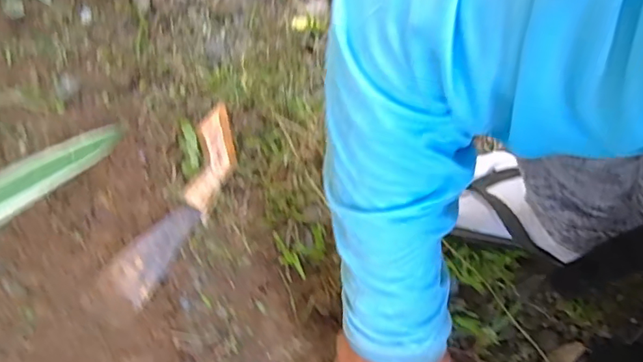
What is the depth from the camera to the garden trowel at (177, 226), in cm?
57.8
